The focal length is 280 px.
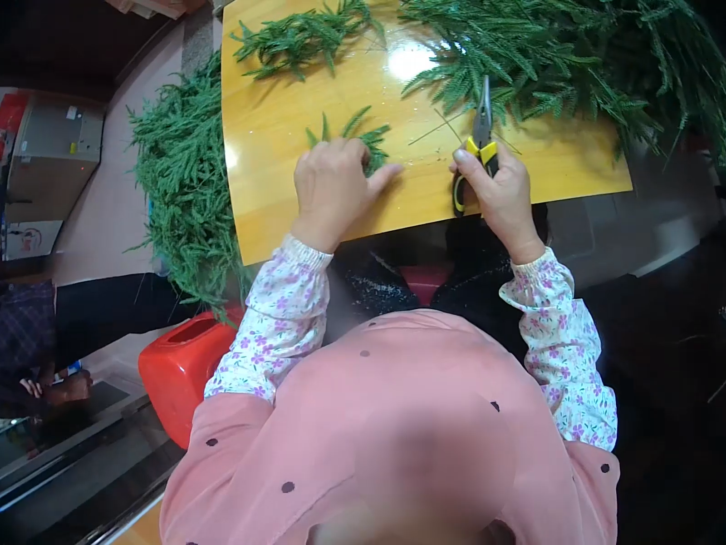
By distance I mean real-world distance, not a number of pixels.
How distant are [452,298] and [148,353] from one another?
73.0cm

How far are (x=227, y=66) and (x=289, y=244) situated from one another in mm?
377

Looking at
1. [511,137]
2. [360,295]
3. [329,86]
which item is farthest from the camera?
[360,295]

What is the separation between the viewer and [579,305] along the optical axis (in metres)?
0.244

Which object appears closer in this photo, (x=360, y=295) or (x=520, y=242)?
(x=520, y=242)

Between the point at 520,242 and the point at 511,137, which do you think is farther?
the point at 511,137

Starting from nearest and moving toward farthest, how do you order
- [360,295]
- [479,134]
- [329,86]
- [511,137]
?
[479,134], [511,137], [329,86], [360,295]

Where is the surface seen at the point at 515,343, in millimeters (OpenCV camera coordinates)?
(206, 95, 329)

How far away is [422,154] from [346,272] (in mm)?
203

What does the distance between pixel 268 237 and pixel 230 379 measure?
20.1cm

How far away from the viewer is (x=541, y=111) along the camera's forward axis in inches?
9.43

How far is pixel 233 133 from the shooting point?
0.364 metres

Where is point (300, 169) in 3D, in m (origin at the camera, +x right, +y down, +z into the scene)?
(-0.066, -0.110, 0.280)

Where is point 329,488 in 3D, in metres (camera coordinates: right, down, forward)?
(-0.022, 0.145, 0.146)

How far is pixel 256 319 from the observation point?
288 millimetres

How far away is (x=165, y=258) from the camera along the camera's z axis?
1.920 feet

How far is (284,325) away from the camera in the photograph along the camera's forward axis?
0.291m

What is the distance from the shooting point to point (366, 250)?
1.431 feet

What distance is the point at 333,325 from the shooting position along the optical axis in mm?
405

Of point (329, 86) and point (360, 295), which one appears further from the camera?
point (360, 295)

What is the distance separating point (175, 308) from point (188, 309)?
1.65 inches

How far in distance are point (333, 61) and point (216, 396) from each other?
443 mm

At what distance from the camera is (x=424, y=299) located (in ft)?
1.648
